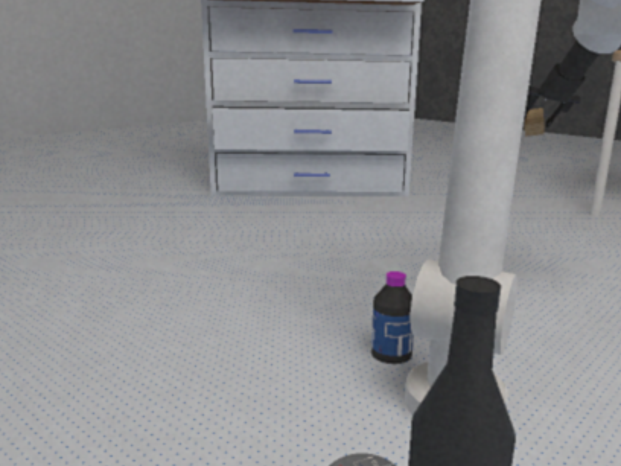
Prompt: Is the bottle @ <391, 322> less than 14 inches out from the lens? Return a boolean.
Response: False

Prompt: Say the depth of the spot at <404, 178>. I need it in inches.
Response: 73.1 inches

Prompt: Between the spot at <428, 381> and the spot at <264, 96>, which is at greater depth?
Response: The spot at <264, 96>

